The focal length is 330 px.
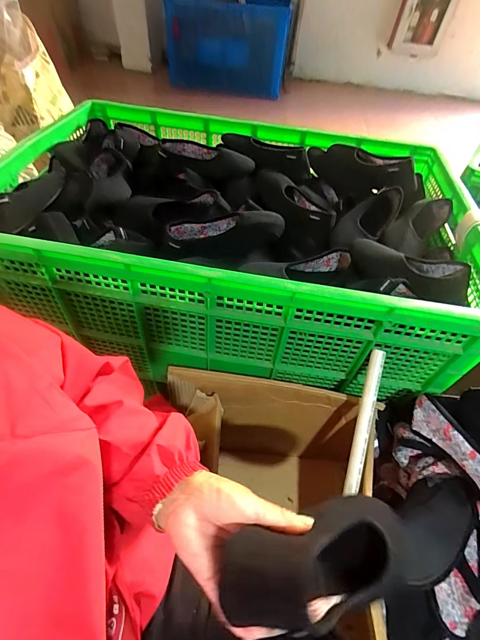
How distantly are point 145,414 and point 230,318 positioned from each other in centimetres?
27.3

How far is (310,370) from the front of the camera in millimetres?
690

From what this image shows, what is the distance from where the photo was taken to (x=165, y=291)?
0.580 meters

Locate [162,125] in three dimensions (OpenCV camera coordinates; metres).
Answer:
(-0.230, -0.578, 0.978)

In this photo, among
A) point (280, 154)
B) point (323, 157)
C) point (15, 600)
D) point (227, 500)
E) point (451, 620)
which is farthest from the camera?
point (323, 157)

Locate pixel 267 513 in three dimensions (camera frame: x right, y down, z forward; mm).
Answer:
(25, 178, 301)

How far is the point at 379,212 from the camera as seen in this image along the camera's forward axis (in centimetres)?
74.3

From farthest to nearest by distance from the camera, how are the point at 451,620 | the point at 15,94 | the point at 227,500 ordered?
the point at 15,94 → the point at 451,620 → the point at 227,500

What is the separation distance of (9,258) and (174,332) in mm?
315

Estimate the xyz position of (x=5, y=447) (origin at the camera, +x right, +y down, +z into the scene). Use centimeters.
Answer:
(-14.8, 8.0, 20.7)

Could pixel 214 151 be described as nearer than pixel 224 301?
No

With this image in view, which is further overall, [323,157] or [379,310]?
[323,157]

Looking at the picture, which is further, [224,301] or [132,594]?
[224,301]

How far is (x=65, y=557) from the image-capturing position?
23.9 cm

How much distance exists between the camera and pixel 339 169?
856mm

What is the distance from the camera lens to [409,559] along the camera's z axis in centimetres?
53.8

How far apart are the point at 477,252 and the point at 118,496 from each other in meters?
0.741

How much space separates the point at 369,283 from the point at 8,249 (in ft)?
2.068

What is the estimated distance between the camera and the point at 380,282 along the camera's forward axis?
1.893 ft

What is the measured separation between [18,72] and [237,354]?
1.300 meters

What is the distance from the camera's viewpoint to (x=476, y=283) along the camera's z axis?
0.646 meters

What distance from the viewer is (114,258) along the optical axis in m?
0.527

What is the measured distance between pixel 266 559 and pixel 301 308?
374 mm
